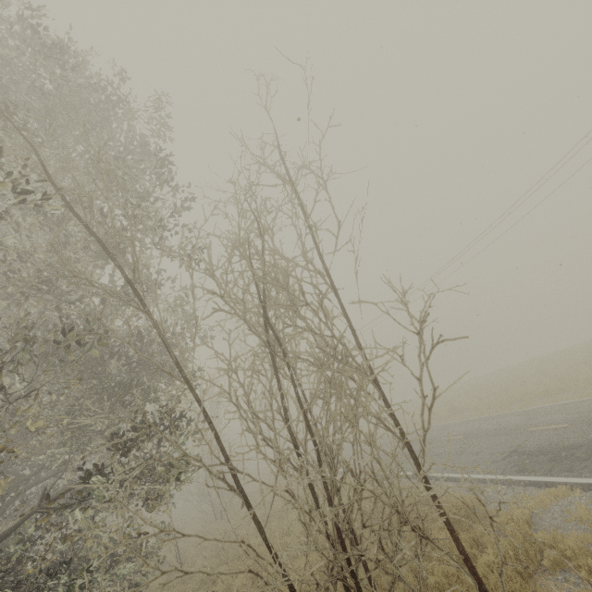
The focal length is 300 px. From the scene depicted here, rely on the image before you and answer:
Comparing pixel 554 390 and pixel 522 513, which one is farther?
pixel 554 390

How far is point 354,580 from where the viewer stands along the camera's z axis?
432 cm

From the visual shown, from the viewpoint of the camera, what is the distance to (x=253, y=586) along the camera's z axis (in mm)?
8422

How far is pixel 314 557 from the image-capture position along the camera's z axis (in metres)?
8.59

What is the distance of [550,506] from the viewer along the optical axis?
267 inches

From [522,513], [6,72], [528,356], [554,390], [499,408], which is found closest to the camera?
[522,513]

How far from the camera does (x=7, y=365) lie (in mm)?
8344

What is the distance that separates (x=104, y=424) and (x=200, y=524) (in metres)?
17.3

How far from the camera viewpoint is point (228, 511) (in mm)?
20312

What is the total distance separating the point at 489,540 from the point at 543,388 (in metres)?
16.3

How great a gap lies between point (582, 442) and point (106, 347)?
14060 millimetres

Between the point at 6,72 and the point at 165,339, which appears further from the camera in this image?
the point at 6,72

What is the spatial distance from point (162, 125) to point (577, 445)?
16.9 m

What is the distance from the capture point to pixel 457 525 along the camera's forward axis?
728cm

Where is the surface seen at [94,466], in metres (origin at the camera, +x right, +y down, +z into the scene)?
(-4.13, 3.50, 6.08)

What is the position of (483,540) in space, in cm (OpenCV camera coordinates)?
(400, 523, 633)

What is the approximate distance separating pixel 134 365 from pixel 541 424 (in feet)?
49.6

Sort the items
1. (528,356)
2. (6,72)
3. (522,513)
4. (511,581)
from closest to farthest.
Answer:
(511,581)
(522,513)
(6,72)
(528,356)

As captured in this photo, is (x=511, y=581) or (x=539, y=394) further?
(x=539, y=394)

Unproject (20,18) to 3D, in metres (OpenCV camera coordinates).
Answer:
(-6.68, -6.75, 7.18)
